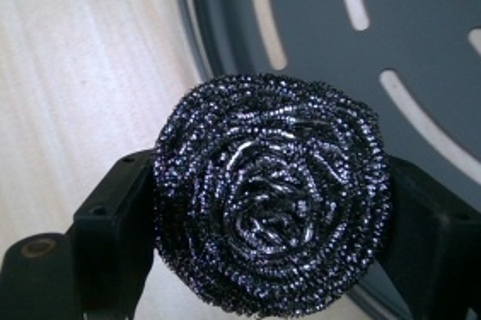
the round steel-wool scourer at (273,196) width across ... 0.044 m
